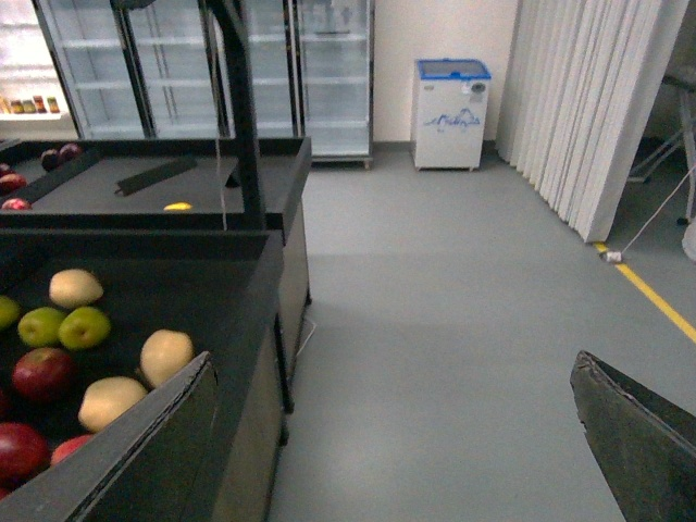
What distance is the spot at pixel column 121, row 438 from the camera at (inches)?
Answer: Roughly 2.8 in.
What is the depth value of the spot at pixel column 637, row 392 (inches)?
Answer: That's 3.2 in.
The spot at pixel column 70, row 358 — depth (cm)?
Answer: Somewhere near 67.9 cm.
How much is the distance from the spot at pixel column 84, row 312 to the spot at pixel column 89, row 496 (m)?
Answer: Just about 0.777 m.
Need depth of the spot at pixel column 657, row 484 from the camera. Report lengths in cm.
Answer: 7.5 cm from the camera.
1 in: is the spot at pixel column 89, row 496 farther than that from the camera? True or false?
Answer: True
